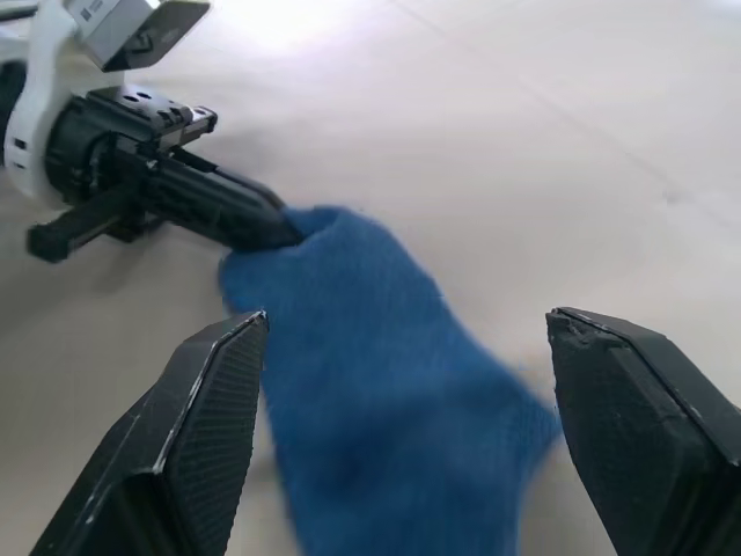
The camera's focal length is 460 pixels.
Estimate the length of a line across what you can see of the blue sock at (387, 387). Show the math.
Real size ≈ 8.2 cm
Opposite edges: (272, 423), (491, 355)
Size in pixels = √((491 - 272)² + (423 - 355)²) = 229 px
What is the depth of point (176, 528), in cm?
6.0
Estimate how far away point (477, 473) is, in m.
0.138
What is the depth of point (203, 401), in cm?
6.6
